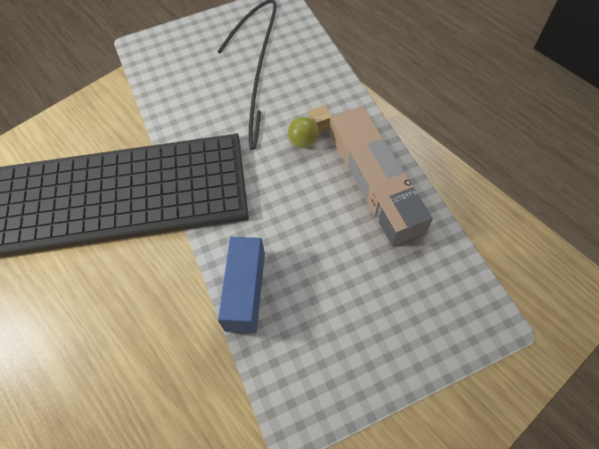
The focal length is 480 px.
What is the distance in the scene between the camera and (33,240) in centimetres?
58.4

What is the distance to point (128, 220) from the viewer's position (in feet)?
1.933

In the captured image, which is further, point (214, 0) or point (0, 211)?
point (214, 0)

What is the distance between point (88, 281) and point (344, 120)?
371 mm

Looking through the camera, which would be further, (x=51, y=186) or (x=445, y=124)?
(x=445, y=124)

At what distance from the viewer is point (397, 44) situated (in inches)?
75.98

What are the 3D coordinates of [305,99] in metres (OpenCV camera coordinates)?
(0.009, -0.180, 0.693)

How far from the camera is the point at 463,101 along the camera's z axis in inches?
70.13

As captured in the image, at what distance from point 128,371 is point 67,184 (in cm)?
25.5

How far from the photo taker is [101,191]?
2.016 ft

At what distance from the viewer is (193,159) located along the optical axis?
0.629m

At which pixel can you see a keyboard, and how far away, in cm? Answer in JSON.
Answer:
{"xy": [73, 201], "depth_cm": 60.5}

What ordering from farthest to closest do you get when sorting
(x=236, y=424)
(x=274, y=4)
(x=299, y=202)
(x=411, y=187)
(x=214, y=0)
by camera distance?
(x=214, y=0) → (x=274, y=4) → (x=299, y=202) → (x=411, y=187) → (x=236, y=424)

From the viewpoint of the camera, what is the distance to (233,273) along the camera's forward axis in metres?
0.523

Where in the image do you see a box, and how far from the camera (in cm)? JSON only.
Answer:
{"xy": [379, 176], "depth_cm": 58.1}

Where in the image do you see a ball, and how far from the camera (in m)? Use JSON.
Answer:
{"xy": [303, 132], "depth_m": 0.619}

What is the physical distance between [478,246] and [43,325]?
1.680 ft

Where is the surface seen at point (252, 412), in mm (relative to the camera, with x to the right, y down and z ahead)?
(-48, 193, 497)

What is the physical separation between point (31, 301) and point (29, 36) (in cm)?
188.4

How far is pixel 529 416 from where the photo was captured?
0.486 m
